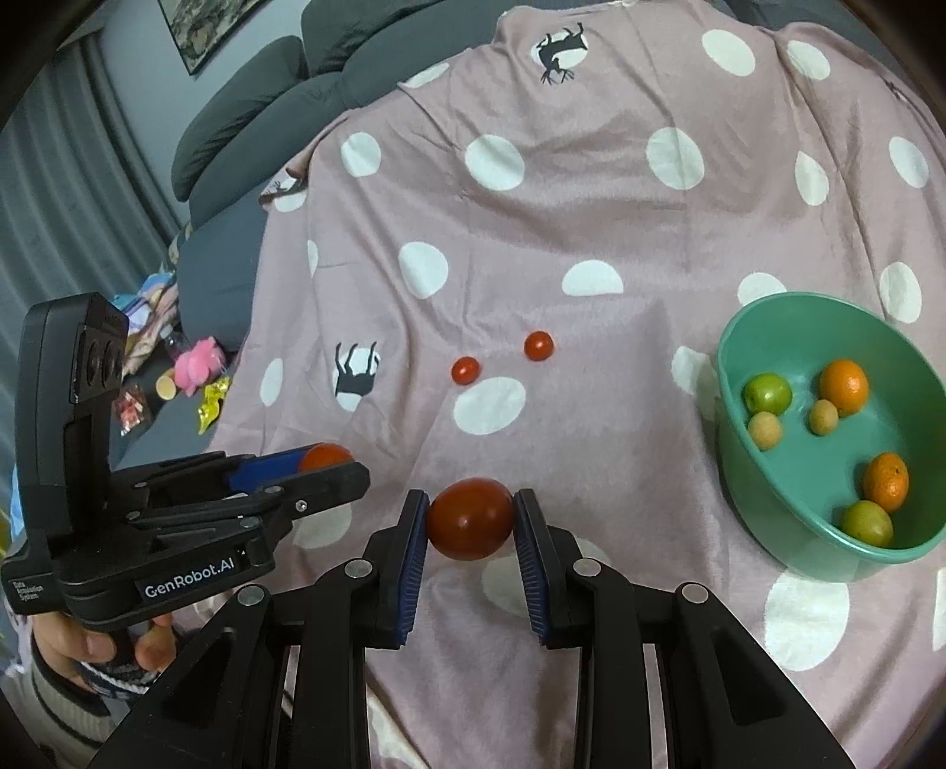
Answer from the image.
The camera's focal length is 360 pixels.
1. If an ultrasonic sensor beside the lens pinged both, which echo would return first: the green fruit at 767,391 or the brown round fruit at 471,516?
The brown round fruit.
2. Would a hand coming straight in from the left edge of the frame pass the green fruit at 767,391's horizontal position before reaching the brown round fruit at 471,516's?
No.
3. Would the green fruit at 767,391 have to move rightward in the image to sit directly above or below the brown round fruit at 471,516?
No.
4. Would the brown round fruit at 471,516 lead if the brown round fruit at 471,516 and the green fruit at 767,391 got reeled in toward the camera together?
Yes.
